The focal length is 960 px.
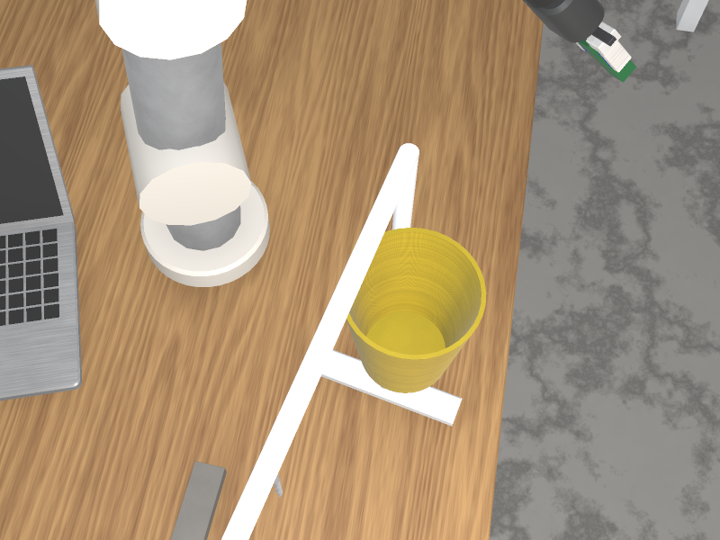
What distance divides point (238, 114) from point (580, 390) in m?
1.10

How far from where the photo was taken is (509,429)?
6.390ft

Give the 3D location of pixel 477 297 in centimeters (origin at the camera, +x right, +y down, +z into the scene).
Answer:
(7.5, 1.7, 61.4)

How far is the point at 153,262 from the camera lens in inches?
42.48

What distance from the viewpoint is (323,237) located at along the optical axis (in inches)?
43.48

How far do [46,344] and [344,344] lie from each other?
0.32 m

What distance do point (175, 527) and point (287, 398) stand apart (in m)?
0.45

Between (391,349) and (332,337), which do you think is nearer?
(332,337)

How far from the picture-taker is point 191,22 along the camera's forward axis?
717mm

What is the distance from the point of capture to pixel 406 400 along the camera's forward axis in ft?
3.30

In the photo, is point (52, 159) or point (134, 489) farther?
point (52, 159)

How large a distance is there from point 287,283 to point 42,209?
0.29 metres

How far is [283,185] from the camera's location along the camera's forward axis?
44.68 inches

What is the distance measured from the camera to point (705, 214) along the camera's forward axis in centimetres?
218.0

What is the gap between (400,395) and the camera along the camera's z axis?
1.01 metres

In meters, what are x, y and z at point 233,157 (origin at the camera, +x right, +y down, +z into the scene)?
(-0.119, -0.105, 0.904)

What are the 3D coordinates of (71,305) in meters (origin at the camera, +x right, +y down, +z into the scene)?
(-0.314, 0.039, 1.049)

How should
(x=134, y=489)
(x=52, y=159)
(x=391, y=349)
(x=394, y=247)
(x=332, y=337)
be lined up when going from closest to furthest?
(x=332, y=337) → (x=394, y=247) → (x=391, y=349) → (x=134, y=489) → (x=52, y=159)

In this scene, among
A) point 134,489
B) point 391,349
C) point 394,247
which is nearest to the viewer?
point 394,247

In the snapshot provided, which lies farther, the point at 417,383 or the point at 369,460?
the point at 369,460

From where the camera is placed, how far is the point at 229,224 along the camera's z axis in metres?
1.04

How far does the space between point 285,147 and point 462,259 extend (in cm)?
57.5

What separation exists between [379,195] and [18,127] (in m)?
0.58
